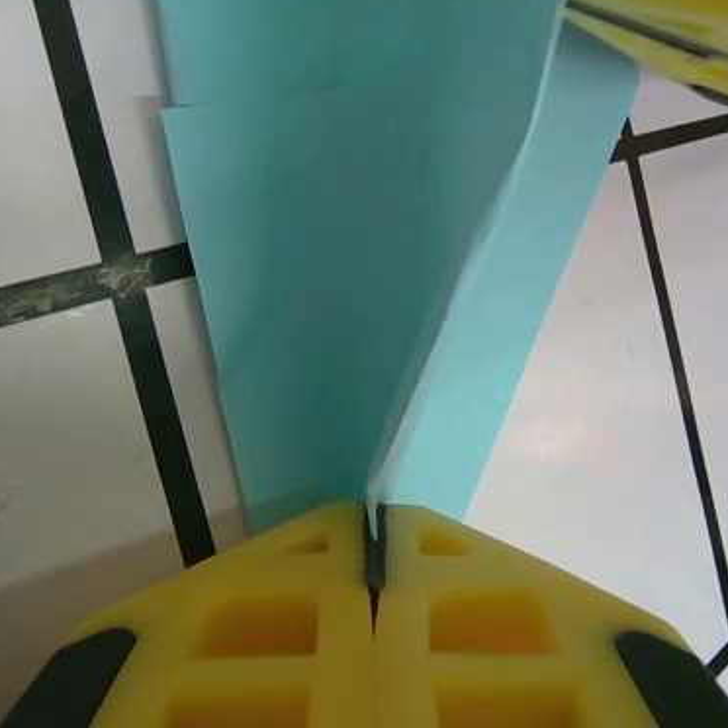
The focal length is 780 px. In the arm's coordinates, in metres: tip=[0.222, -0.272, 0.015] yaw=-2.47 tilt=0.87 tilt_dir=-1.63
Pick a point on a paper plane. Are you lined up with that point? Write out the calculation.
Paper plane: pixel (368, 181)
Spot straight below the gripper: (339, 534)
Offset right in the picture ≈ 0.000 m
Offset up in the picture ≈ 0.045 m
Picture right, in the arm's axes = (cos(yaw), sin(yaw)) = (cos(-2.47), sin(-2.47)) = (-0.783, -0.622)
Picture up, in the arm's axes = (-sin(yaw), cos(yaw)) = (0.622, -0.783)
Move = offset right × picture right + offset up × picture up = 0.000 × (-0.783, -0.622) + 0.045 × (0.622, -0.783) = (0.028, -0.035) m
Goal = tip + move = (0.222, -0.272) + (0.028, -0.035) = (0.250, -0.307) m
Length of the move = √(0.028² + (-0.035)²) = 0.045 m
Lined up (within 0.02 m)? 0.045 ≥ 0.02, so no
